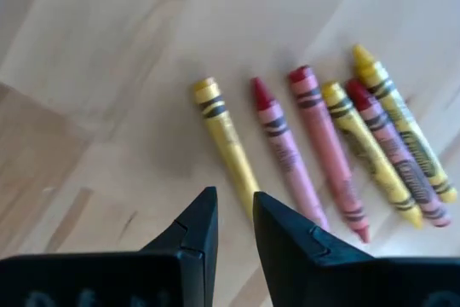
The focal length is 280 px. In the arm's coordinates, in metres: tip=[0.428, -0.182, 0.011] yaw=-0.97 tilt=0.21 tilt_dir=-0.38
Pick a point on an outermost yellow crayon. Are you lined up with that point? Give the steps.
Outermost yellow crayon: pixel (227, 140)
Spot straight below the gripper: (235, 189)
Offset right in the picture ≈ -0.004 m
Offset up in the picture ≈ 0.022 m
Picture right, in the arm's axes = (cos(yaw), sin(yaw)) = (cos(-0.97), sin(-0.97)) = (0.565, -0.825)
Picture up, in the arm's axes = (-sin(yaw), cos(yaw)) = (0.825, 0.565)
Move = offset right × picture right + offset up × picture up = -0.004 × (0.565, -0.825) + 0.022 × (0.825, 0.565) = (0.016, 0.016) m
New position = tip + move = (0.428, -0.182) + (0.016, 0.016) = (0.444, -0.166) m
Length of the move = √(0.016² + 0.016²) = 0.023 m
Lined up (within 0.02 m)? 0.023 ≥ 0.02, so no
